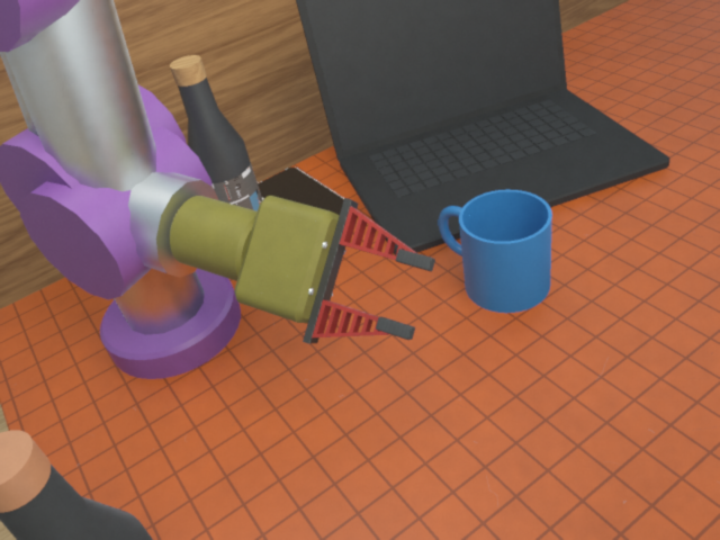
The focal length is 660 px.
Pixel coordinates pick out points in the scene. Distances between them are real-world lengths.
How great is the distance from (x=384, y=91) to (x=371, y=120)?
40 mm

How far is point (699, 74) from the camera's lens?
0.903 metres

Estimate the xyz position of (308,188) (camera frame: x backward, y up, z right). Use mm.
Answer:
(-832, 103, -65)

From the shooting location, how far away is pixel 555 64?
89.4 cm

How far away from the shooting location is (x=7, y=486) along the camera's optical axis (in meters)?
0.273

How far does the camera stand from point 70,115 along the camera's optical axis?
1.487ft

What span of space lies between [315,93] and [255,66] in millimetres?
127

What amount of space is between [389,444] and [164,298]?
246mm

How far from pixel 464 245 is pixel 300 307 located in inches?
8.07

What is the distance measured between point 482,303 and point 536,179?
20.8 centimetres

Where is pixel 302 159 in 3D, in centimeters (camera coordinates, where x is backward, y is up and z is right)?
(-119.3, 20.1, -10.5)

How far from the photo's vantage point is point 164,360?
60.9cm

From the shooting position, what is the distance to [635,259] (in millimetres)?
645

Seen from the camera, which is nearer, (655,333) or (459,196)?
(655,333)

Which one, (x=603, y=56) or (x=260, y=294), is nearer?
(x=260, y=294)

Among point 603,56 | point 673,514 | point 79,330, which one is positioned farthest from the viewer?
point 603,56

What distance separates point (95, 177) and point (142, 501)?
0.848 feet

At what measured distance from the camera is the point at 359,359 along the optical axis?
605 millimetres

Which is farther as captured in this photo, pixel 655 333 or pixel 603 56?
pixel 603 56

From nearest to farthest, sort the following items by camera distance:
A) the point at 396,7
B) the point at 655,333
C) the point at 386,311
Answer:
the point at 655,333 → the point at 386,311 → the point at 396,7

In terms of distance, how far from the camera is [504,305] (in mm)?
613

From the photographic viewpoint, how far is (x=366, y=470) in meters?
0.514

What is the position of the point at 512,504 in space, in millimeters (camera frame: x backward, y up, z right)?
(-472, -169, 110)
